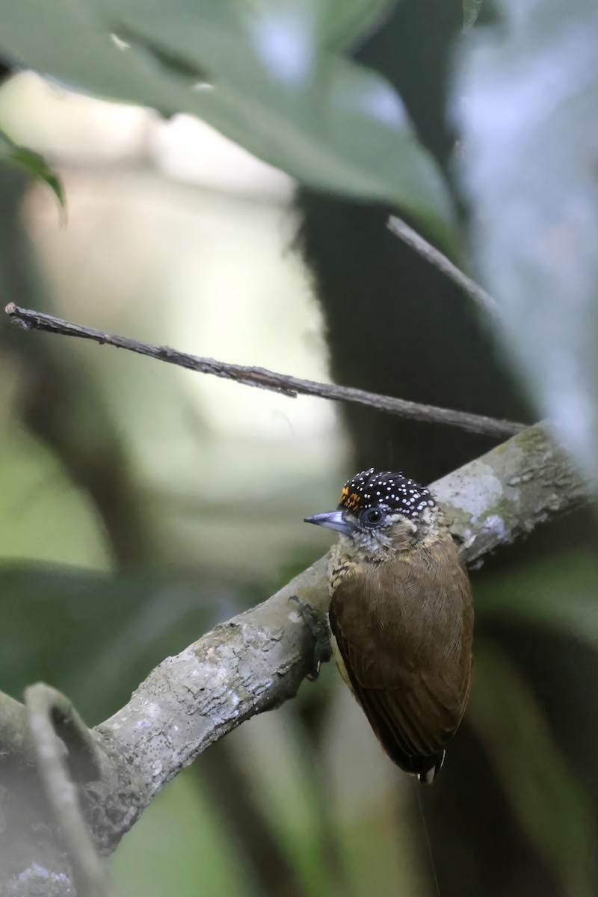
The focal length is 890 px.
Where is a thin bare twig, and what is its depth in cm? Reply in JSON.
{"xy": [443, 264], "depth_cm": 22.3}
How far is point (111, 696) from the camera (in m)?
0.20
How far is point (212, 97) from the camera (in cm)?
21.4
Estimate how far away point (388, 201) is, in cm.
22.4
